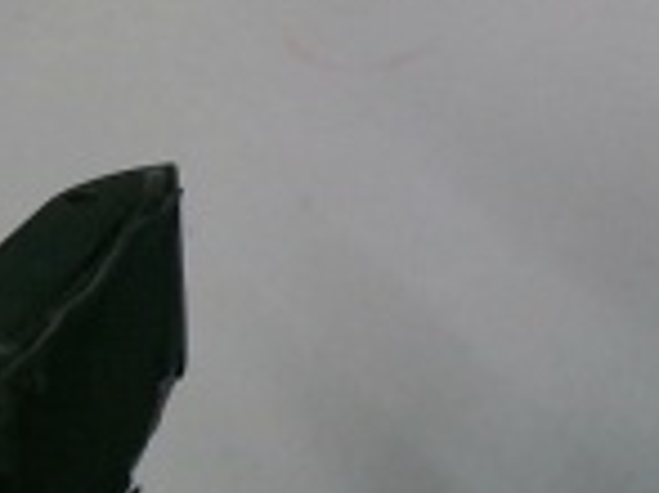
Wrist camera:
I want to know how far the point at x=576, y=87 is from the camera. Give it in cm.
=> ~17.5 cm
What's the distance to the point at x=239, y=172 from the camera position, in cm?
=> ~18.4 cm
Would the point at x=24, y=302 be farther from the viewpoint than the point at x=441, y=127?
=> No
